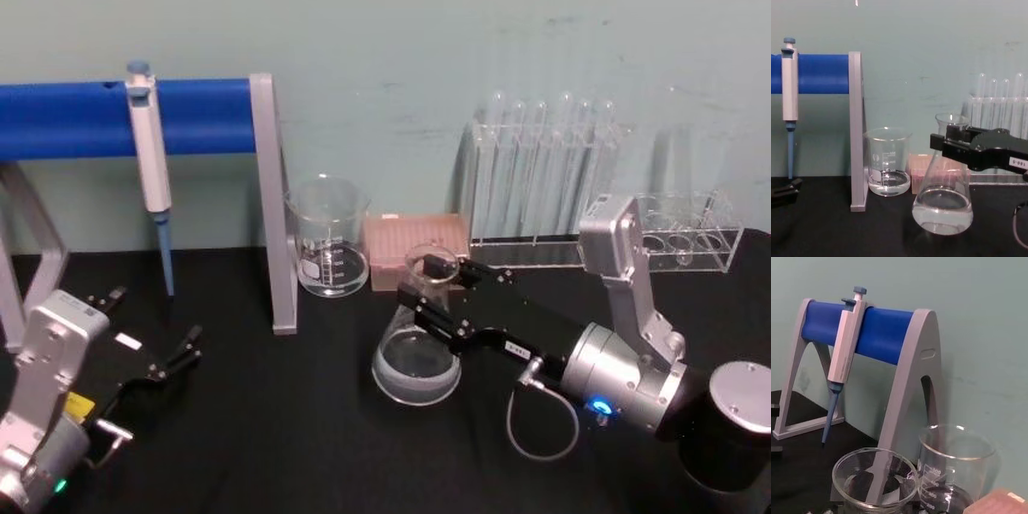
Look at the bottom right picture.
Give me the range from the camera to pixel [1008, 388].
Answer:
39.2 cm
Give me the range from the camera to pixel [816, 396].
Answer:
76.2 cm
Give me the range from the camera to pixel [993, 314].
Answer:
39.0 cm
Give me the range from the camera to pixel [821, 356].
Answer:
59.2 cm
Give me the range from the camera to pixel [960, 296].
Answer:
42.0 cm
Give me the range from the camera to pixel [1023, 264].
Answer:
35.6 cm
